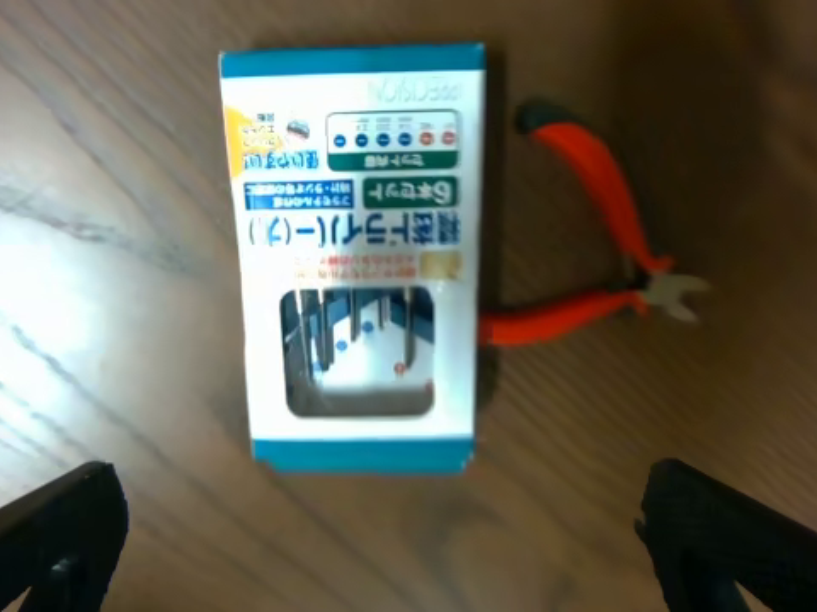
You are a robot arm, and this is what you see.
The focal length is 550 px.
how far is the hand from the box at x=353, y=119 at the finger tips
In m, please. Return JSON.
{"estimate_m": 0.107}

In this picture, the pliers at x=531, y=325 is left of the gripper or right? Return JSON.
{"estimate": "right"}

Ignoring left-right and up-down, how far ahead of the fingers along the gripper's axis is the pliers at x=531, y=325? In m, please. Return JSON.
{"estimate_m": 0.112}

